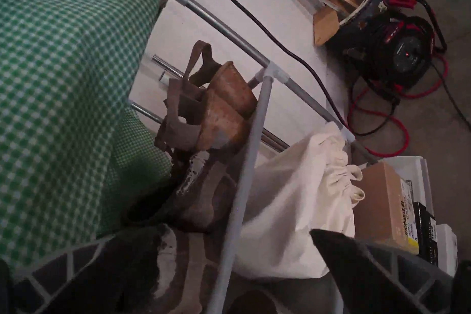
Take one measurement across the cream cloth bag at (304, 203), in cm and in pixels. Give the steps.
Actual span ≈ 20.9 cm
Edge pixels: (286, 277), (323, 127)
Apparent span = √((323 - 286)² + (277 - 127)²) = 154 px
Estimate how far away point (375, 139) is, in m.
0.99
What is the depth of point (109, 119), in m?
0.17
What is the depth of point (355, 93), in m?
1.22
